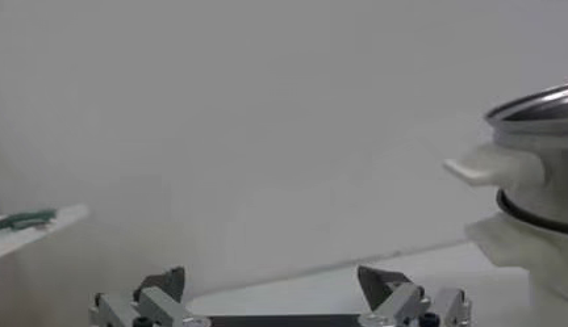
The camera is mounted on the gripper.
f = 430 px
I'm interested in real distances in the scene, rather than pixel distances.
Now find how far point (276, 306) is from point (522, 135). Answer: 0.426 meters
i need the depth for point (57, 7) Answer: 0.687 meters
distance from point (326, 9) to point (57, 7)? Answer: 0.439 meters
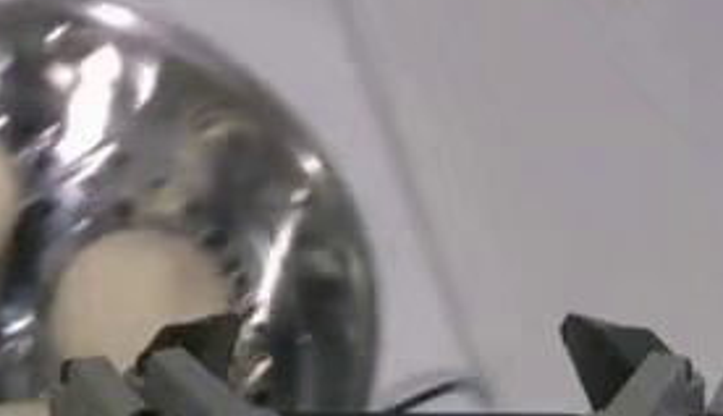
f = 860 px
Now find how far point (669, 111) is from point (226, 260). Answer: 0.270 meters
i need the depth for point (669, 111) Answer: 0.497 meters
distance from point (336, 187) to point (360, 383)? Answer: 0.094 meters
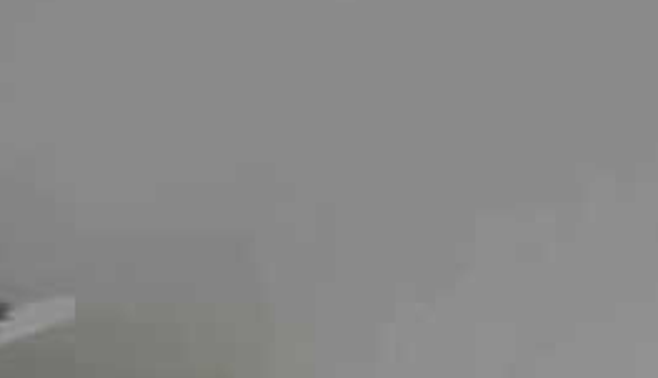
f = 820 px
Now find how far point (268, 166) is from point (191, 366). Answer: 0.196 meters
i need the depth for point (241, 234) Answer: 0.750 meters
distance from point (51, 68) to point (18, 244)? Answer: 0.162 meters
